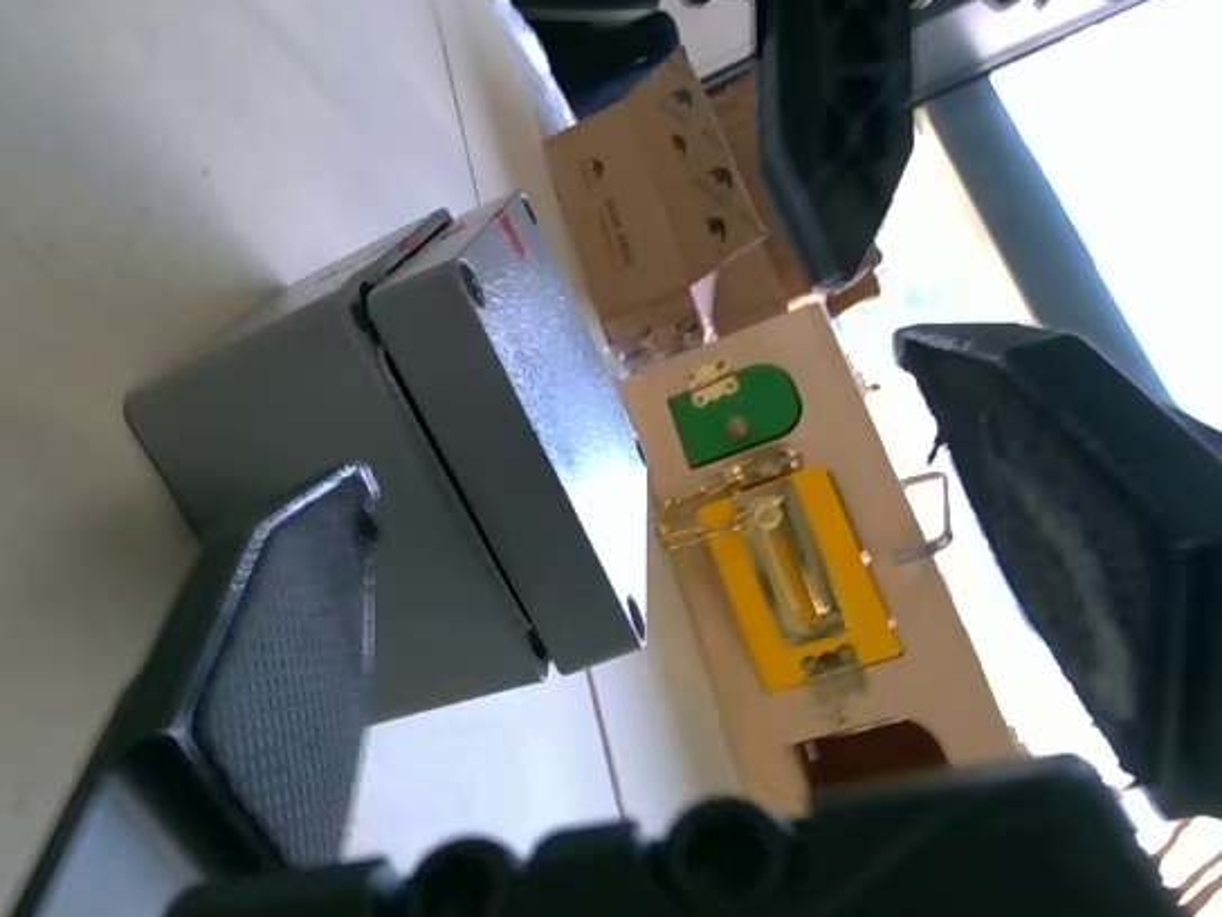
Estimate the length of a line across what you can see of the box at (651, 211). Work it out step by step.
Physical span ≈ 10.8 cm
Edge pixels: (574, 243), (740, 175)
Span in the image = √((740 − 574)² + (243 − 175)²) = 179 px
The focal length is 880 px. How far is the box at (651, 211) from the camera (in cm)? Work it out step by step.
Distance = focal length × physical span / span in the image = 880 × 10.8 / 179 = 53.1 cm
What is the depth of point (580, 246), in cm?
53.4
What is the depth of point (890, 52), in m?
0.155
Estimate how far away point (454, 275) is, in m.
0.105
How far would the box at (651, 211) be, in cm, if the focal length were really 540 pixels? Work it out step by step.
Distance = focal length × physical span / span in the image = 540 × 10.8 / 179 = 32.6 cm
